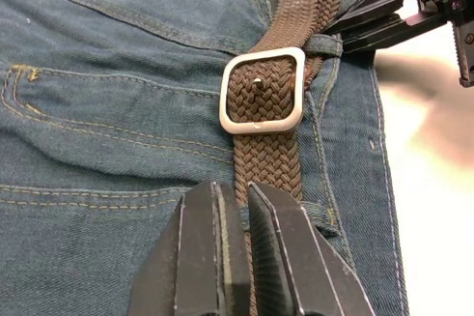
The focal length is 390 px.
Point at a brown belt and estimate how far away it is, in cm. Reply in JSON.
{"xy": [265, 83], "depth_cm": 19.3}
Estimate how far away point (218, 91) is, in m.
0.229
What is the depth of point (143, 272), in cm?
6.7
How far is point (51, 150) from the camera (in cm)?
19.3
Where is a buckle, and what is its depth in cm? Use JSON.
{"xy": [282, 125], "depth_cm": 18.8}
